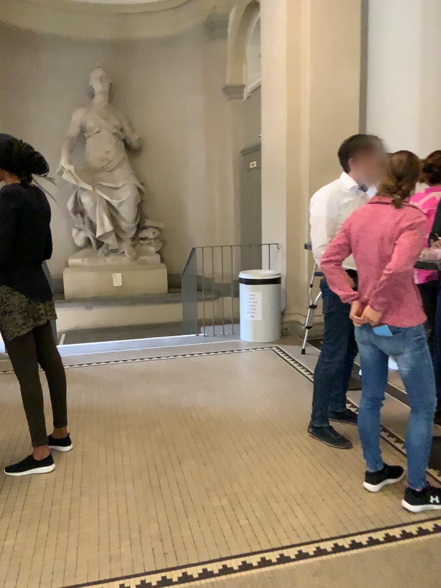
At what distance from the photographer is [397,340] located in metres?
2.31

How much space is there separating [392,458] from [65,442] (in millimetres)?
1809

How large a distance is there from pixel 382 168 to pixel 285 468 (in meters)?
1.63

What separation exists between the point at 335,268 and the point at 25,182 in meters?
1.62

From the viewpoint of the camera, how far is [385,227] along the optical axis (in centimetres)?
225

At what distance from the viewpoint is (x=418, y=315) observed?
2.29m

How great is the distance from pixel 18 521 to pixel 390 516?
1694mm

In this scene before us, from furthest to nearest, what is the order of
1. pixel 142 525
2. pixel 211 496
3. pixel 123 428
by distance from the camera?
1. pixel 123 428
2. pixel 211 496
3. pixel 142 525

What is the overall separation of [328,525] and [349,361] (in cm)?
102

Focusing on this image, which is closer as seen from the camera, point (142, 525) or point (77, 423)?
point (142, 525)

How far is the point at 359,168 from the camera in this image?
2.47m

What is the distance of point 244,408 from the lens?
11.7ft

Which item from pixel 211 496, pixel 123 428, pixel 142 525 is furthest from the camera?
pixel 123 428

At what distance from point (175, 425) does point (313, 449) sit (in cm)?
91

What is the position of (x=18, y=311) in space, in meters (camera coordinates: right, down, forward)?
(-1.04, 0.09, 2.60)

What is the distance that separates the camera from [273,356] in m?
4.71

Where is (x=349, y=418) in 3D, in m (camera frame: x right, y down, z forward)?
(0.81, 0.78, 3.18)

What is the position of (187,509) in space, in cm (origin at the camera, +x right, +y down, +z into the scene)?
(-16, 101, 240)

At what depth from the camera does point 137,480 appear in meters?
2.66

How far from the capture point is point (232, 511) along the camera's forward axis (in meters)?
2.37

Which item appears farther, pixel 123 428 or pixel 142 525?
pixel 123 428

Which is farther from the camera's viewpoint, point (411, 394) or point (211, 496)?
point (211, 496)

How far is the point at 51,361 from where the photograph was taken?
2887 mm
